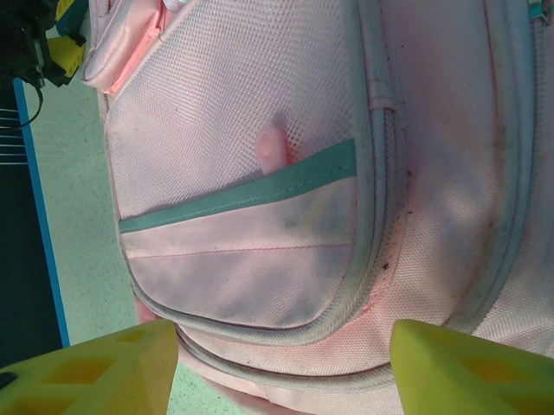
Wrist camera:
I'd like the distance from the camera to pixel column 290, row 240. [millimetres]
120 millimeters
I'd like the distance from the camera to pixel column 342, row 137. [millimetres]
101 millimeters
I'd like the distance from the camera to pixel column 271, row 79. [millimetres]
126 millimeters
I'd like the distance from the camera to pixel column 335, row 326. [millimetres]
109 millimeters
